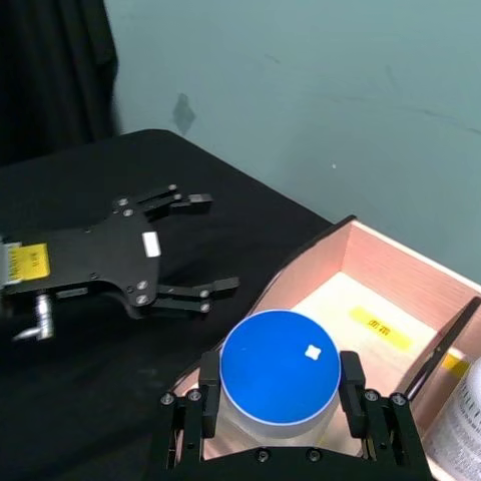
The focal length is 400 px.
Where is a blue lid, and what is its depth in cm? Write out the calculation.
Position in the image: (279, 358)
Endpoints: (220, 366), (339, 366)
Span in the image = 339 - 220 = 119 px
Real span ≈ 4.6 cm
Depth = focal length · real span / span in the image = 400 · 4.6 / 119 = 15.5 cm
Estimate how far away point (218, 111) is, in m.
0.645
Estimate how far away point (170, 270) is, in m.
0.460
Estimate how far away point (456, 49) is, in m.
0.360
